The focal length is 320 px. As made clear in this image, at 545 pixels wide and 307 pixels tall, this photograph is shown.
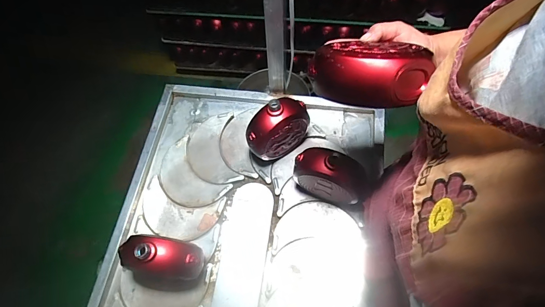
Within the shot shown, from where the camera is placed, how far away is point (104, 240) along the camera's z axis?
1.478m

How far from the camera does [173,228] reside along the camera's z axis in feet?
2.180

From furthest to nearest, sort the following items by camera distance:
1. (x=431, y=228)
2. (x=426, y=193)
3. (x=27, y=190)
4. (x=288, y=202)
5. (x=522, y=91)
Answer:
1. (x=27, y=190)
2. (x=288, y=202)
3. (x=426, y=193)
4. (x=431, y=228)
5. (x=522, y=91)

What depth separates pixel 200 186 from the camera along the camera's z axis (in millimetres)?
703

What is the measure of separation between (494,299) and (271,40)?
0.587 m

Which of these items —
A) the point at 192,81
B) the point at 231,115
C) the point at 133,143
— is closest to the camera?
the point at 231,115

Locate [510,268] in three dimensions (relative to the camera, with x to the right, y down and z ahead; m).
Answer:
(0.116, 0.056, 0.154)

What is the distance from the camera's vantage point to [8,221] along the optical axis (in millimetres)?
1271

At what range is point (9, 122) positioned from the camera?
1259mm

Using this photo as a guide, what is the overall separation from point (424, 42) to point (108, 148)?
1445 millimetres

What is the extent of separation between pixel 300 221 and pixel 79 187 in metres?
1.217

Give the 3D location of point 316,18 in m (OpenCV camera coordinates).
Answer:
(0.175, -0.535, 1.263)

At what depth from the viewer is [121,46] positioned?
1.625 metres

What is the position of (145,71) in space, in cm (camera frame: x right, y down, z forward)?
(-73.8, -47.3, 183.5)

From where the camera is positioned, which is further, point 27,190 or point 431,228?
point 27,190

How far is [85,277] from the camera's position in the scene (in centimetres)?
140.1

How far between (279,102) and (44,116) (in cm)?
122.1

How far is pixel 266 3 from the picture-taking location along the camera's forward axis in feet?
1.832

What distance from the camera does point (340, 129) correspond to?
764 millimetres

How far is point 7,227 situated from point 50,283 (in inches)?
11.38

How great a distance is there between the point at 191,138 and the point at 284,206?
0.906ft

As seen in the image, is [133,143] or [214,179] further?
[133,143]

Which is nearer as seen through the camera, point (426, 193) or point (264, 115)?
point (426, 193)
